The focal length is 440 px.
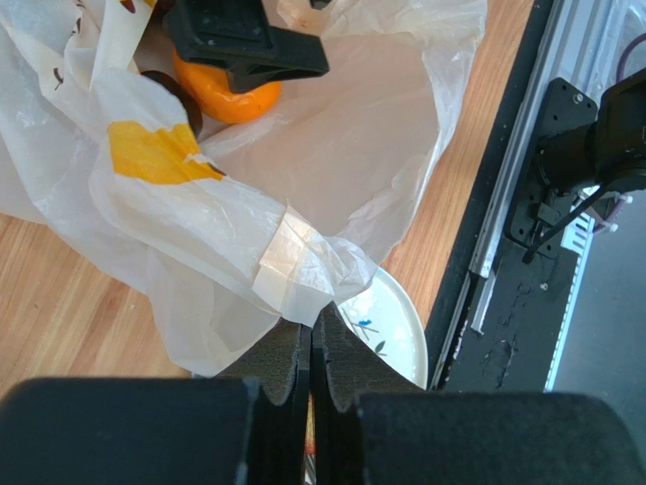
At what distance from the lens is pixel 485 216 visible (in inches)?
18.15

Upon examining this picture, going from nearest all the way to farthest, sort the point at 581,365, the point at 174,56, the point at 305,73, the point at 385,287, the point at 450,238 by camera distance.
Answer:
the point at 305,73 → the point at 174,56 → the point at 385,287 → the point at 450,238 → the point at 581,365

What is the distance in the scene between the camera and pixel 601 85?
1.721ft

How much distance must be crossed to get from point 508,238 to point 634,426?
274 millimetres

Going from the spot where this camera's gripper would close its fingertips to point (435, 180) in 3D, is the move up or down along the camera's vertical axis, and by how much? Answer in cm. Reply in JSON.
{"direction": "up", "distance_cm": 8.2}

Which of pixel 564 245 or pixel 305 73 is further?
pixel 564 245

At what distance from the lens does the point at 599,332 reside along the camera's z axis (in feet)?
1.62

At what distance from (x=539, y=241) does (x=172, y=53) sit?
15.65 inches

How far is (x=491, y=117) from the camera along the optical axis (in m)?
0.47

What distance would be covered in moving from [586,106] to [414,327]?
1.113 ft

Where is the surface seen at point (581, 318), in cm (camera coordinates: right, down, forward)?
(28.6, 8.4, 48.5)

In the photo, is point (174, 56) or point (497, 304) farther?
point (497, 304)

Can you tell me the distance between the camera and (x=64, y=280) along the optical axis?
316mm

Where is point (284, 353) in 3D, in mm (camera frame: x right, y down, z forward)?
(-8, 23, 91)

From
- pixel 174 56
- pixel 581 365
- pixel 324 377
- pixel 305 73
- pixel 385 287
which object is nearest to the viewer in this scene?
pixel 324 377

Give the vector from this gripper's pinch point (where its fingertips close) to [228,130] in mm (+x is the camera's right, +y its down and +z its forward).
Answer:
(-73, -110, 202)

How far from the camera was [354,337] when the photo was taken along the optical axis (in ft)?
0.34

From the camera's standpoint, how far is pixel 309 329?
10.8 centimetres

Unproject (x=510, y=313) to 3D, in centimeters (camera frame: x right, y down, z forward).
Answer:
(19.3, 7.3, 45.2)

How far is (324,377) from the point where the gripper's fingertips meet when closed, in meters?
0.07

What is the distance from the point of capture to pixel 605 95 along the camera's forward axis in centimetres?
39.0

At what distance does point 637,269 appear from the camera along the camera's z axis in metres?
0.52

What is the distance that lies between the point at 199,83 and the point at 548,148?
358mm

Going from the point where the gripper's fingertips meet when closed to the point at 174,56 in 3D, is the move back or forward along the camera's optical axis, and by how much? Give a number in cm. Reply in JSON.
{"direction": "forward", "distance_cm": 17.5}

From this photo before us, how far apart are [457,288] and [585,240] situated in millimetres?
175

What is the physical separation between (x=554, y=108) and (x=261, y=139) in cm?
34.6

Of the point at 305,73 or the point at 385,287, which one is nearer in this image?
the point at 305,73
